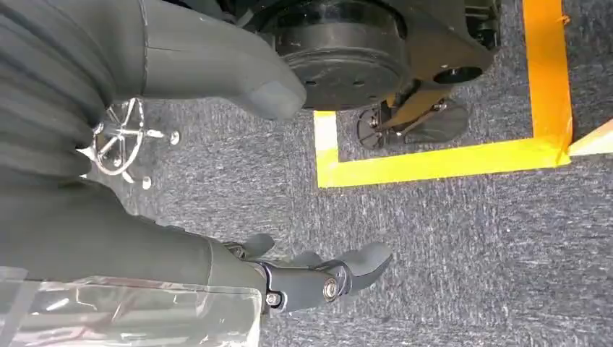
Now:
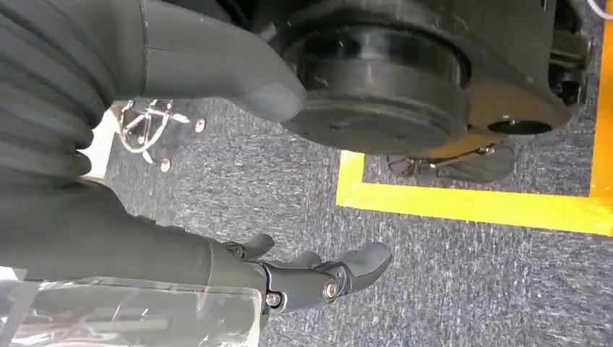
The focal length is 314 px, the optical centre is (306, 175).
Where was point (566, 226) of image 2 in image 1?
[519, 166]
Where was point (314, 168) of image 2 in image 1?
[292, 158]
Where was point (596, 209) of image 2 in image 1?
[540, 146]
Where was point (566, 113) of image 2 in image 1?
[489, 56]
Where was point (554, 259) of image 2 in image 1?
[515, 197]
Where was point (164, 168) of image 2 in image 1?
[146, 186]
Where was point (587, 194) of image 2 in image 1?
[532, 135]
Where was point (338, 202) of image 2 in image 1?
[320, 185]
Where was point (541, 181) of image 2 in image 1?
[493, 131]
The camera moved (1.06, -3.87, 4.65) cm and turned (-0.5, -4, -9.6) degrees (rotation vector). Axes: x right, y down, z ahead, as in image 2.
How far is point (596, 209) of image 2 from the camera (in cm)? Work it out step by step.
Same point in image 1: (540, 146)
Lens distortion: small
Corrected for the turn = (540, 146) rotated by (0.5, 4, 9.6) degrees = (578, 185)
Shift in y = 185 - 209 = -24 px
Pixels from centre = 185 - 175 = 10 px
Depth = (focal length × move down - pixels from centre × move ahead) / shift = (314 × (-3.87) - 10 × 4.65) / (-24) = (-1215.18 - 46.5) / (-24) = -1261.68 / (-24) = 52.6 cm
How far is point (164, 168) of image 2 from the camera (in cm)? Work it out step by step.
Same point in image 1: (146, 186)
Lens distortion: small
Corrected for the turn = (146, 186) rotated by (0.5, 4, 9.6) degrees = (173, 159)
Shift in x = 173 - 164 = 9 px, too small to triangulate
Estimated depth ≈ 112.0 cm
